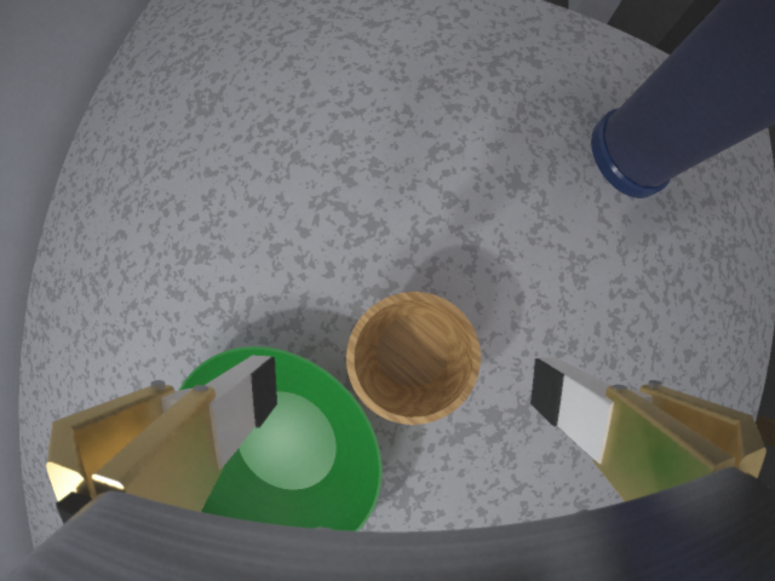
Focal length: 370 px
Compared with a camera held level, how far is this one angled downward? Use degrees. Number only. 85
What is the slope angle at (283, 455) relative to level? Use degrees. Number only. 0
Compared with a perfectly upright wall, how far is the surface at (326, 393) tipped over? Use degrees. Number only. 42
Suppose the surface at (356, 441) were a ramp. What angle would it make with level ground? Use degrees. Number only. 49
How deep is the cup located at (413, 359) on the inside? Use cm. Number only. 5.9
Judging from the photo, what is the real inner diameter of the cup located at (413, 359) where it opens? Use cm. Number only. 7.5
